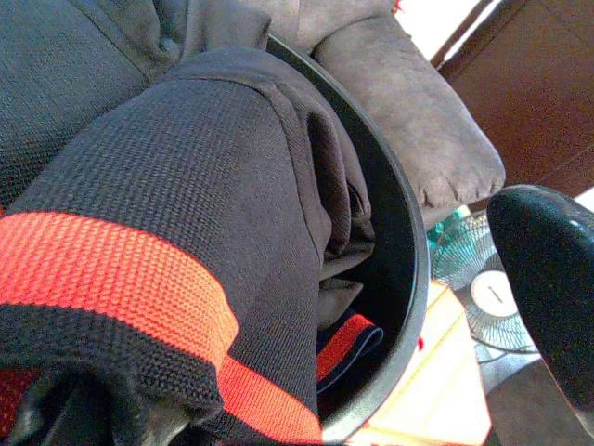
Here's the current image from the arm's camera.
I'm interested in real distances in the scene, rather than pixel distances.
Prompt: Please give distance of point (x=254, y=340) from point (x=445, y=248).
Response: The real-world distance between point (x=254, y=340) and point (x=445, y=248) is approximately 93.1 cm.

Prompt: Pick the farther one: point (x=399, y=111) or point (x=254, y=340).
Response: When point (x=399, y=111) and point (x=254, y=340) are compared by camera distance, the farther is point (x=399, y=111).

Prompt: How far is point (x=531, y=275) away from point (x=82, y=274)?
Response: The straight-line distance between point (x=531, y=275) and point (x=82, y=274) is 9.9 cm.

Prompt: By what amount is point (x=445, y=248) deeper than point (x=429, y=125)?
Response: Measured from the camera, point (x=445, y=248) sits behind point (x=429, y=125) by 15.4 cm.

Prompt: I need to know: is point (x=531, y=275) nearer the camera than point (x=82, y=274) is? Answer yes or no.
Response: No

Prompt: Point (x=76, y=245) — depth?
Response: In camera coordinates, point (x=76, y=245) has a depth of 6.0 cm.

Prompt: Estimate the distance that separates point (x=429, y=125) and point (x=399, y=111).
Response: Measured in 3D, the distance from point (x=429, y=125) to point (x=399, y=111) is 6.9 cm.

